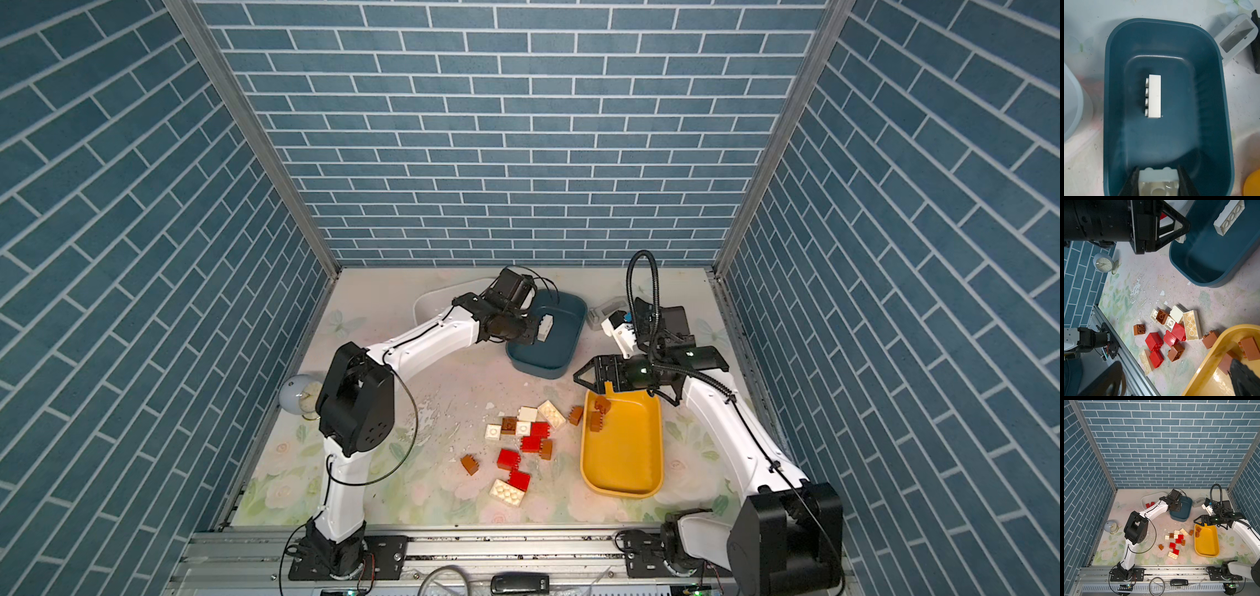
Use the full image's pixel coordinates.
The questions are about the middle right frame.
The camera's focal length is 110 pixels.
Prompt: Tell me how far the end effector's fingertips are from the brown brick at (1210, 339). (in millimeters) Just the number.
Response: 146

